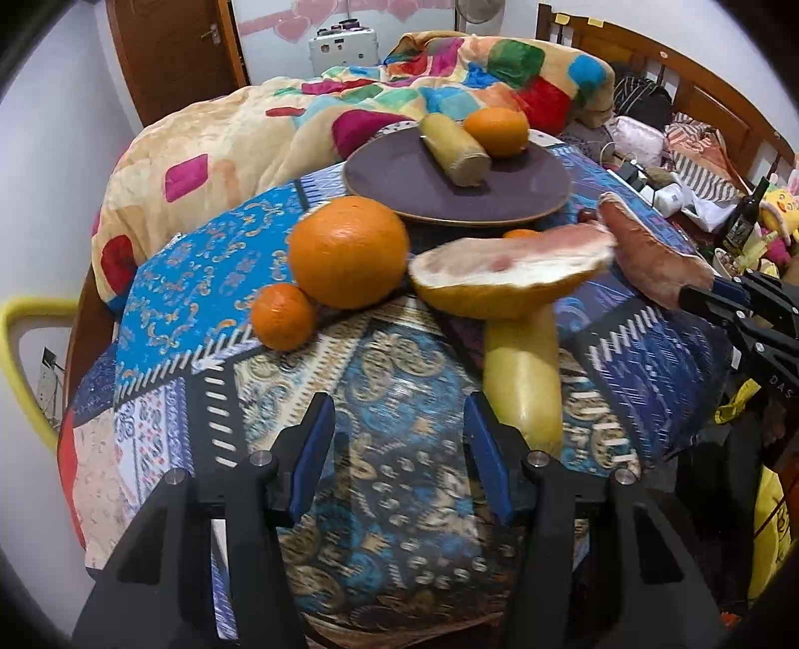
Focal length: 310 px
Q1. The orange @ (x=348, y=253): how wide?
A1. 6.4 cm

